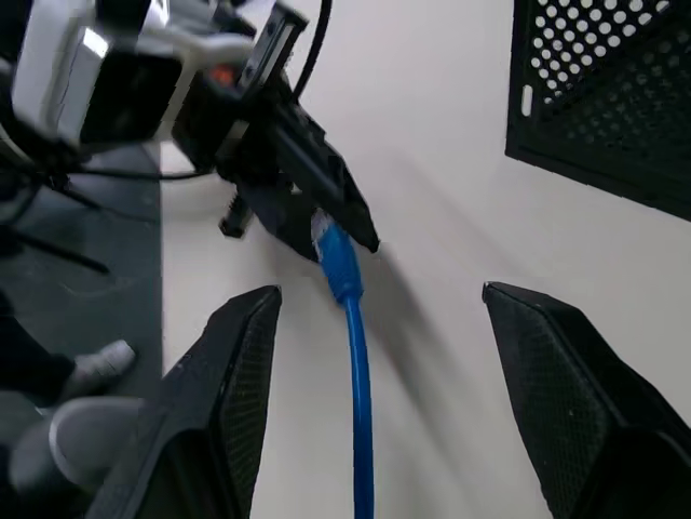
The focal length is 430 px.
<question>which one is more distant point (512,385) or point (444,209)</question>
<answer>Point (444,209).</answer>
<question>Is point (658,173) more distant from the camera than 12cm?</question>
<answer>Yes.</answer>
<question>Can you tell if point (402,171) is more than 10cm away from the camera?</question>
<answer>Yes.</answer>
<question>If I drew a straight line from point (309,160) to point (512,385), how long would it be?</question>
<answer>About 11.3cm.</answer>
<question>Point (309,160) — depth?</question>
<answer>About 16.8cm.</answer>
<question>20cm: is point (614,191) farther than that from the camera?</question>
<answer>Yes.</answer>
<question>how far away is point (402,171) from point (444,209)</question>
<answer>About 4.6cm.</answer>
